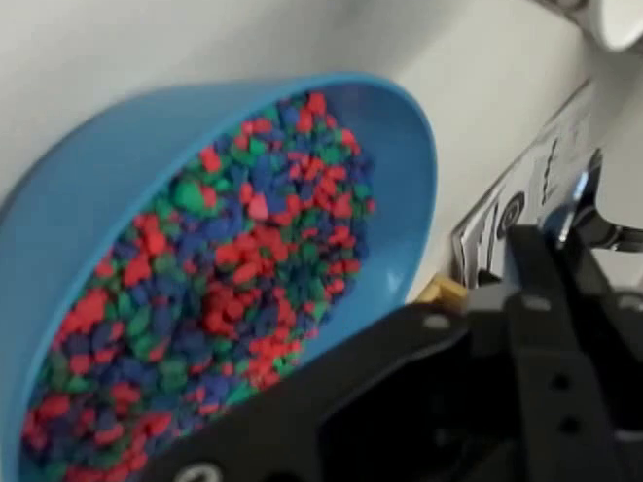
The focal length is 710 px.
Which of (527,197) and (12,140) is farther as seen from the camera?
(527,197)

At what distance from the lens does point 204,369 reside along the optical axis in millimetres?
259

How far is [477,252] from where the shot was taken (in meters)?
0.526

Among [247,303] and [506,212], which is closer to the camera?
[247,303]

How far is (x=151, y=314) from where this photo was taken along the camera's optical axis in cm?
21.8

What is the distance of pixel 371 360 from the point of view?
10.9cm

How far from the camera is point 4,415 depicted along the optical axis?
0.552ft

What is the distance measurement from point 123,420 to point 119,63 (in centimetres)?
11.0

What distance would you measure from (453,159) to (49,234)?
300mm

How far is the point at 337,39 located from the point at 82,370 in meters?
0.163

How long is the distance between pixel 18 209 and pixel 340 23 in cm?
14.6

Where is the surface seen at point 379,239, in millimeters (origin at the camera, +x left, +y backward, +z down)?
(-25, -297, -1)

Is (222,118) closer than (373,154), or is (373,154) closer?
(222,118)

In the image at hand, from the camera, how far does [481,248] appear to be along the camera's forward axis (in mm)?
532

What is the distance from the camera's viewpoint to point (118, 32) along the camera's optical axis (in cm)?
21.5

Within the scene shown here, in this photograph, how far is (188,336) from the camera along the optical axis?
241 millimetres

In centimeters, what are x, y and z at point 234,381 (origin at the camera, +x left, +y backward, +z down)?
(3.2, -27.7, 5.2)

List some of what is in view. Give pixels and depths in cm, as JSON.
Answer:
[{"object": "blue bowl", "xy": [73, 175], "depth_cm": 19.6}]
